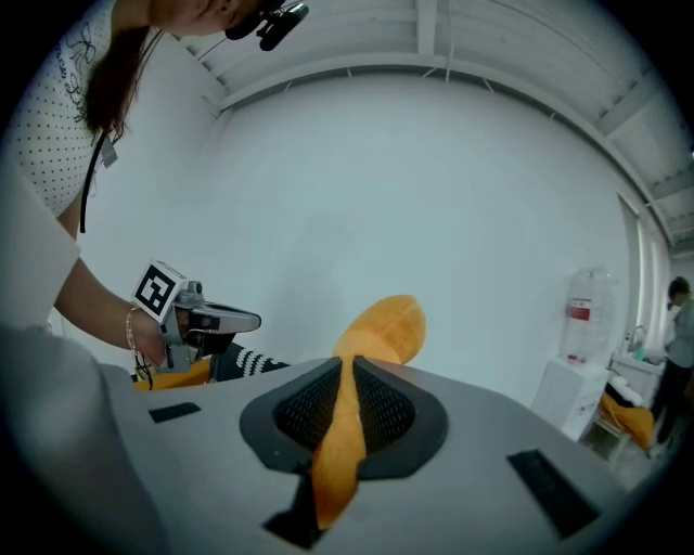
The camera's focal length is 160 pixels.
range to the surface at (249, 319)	235 mm
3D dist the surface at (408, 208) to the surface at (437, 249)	226 mm
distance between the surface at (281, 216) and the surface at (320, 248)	304 mm
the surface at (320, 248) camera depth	761 mm
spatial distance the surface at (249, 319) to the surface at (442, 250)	726 mm
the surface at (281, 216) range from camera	816 mm
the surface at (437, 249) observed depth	659 mm
